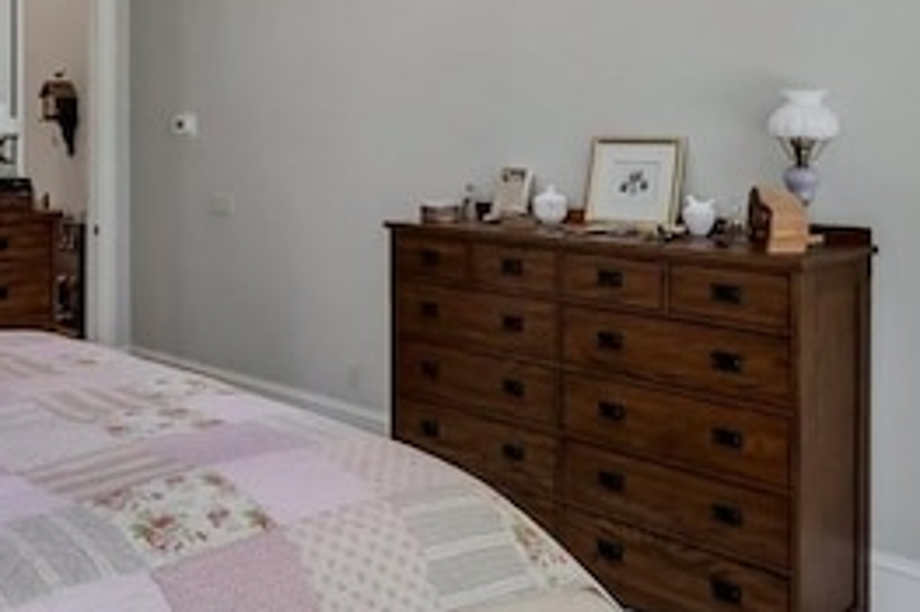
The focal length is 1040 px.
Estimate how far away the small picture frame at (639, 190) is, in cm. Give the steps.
Edge pixels: (585, 184), (682, 184)
Real size ≈ 31.2 cm
Size in pixels = 682 − 585 = 97 px
Depth = focal length × real size / size in pixels = 1040 × 31.2 / 97 = 334.5 cm
